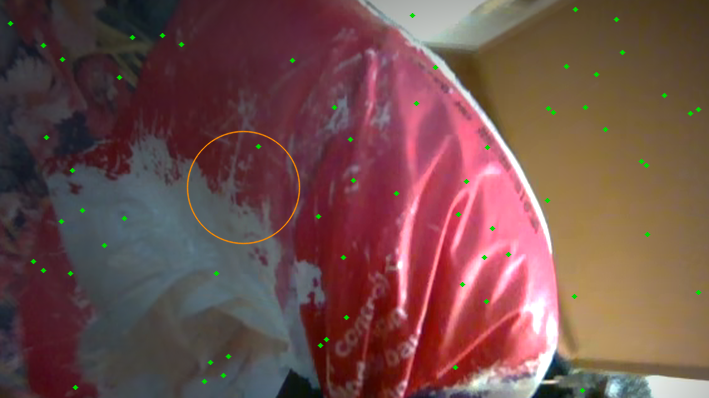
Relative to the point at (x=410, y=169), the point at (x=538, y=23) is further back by 83.0 cm.
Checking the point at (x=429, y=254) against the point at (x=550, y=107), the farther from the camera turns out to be the point at (x=550, y=107).
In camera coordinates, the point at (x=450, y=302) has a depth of 7.1 cm.
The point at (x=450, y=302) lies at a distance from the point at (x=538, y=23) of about 100.8 cm.
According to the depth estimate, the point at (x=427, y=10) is 70.9 cm from the camera.
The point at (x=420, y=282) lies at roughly 6.8 cm from the camera.
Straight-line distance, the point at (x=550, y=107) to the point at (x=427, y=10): 39.2 cm.
